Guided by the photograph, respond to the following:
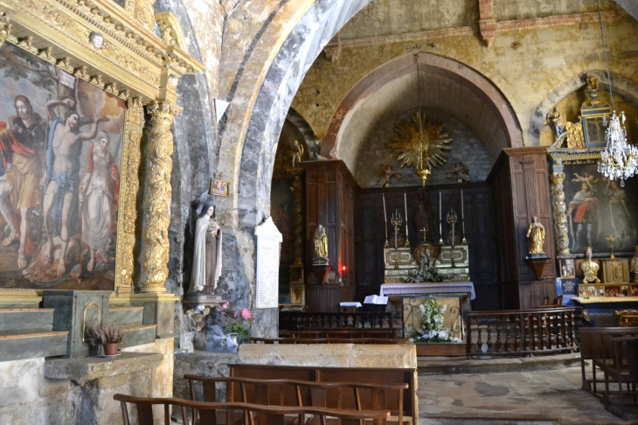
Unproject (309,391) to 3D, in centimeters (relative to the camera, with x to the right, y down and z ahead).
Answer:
(-7, 146, 419)

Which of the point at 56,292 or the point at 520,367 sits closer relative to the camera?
the point at 56,292

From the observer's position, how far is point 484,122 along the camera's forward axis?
14703mm

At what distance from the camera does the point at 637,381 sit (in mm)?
5406

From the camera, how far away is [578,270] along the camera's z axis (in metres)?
12.7

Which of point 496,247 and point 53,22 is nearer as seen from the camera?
point 53,22

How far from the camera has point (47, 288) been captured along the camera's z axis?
171 inches

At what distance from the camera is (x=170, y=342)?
553 centimetres

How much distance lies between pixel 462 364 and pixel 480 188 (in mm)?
8569

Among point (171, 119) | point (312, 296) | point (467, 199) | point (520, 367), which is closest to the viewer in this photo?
point (171, 119)

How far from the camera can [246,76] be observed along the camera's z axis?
8039 mm

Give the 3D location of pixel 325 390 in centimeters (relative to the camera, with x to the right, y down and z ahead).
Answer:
(5, 142, 410)

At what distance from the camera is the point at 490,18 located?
1299cm

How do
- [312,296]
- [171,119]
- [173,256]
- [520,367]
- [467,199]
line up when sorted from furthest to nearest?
[467,199], [312,296], [520,367], [173,256], [171,119]

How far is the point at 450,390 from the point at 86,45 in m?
6.06

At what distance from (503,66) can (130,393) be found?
12139 millimetres

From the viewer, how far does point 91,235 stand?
487 centimetres

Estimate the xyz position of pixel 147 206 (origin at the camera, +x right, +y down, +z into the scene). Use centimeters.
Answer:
(-184, -6, 549)

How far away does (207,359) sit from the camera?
21.5 ft

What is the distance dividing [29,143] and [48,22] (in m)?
1.04

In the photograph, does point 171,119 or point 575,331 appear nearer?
point 171,119

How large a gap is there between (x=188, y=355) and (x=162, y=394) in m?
1.55

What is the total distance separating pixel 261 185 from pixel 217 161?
0.84 m
